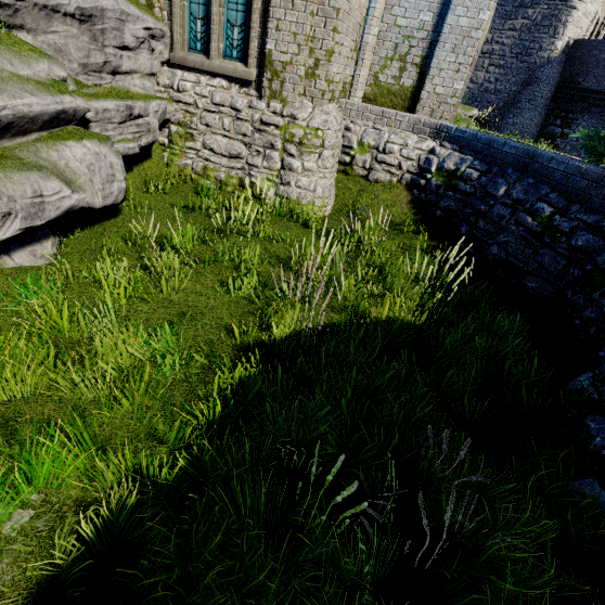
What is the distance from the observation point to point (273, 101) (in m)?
8.53

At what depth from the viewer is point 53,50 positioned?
646cm

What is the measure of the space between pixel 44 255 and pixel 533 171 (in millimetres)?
8863

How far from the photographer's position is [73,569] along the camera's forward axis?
8.04 feet

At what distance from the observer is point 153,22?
26.1 feet

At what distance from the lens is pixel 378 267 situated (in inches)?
269

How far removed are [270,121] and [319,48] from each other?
1.86m

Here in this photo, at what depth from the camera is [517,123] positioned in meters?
25.3

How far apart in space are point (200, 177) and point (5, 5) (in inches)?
186

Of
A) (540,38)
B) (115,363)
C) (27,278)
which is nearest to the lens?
(115,363)

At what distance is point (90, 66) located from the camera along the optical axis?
710cm

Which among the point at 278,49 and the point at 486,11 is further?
the point at 486,11

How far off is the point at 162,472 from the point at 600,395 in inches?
191

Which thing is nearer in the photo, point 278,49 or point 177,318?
point 177,318

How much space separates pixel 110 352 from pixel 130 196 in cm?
508

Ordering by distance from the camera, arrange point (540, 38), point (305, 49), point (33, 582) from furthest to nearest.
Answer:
point (540, 38) > point (305, 49) > point (33, 582)

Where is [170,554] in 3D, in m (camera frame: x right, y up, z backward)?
(-0.94, -1.80, -2.42)

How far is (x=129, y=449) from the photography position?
3.26 meters

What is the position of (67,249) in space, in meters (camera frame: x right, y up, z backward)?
(-4.04, 0.90, -5.86)

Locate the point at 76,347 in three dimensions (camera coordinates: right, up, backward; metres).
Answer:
(-2.81, -0.56, -4.22)

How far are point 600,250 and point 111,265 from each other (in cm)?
802

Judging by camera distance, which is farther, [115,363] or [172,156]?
[172,156]

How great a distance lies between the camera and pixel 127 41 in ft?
24.8
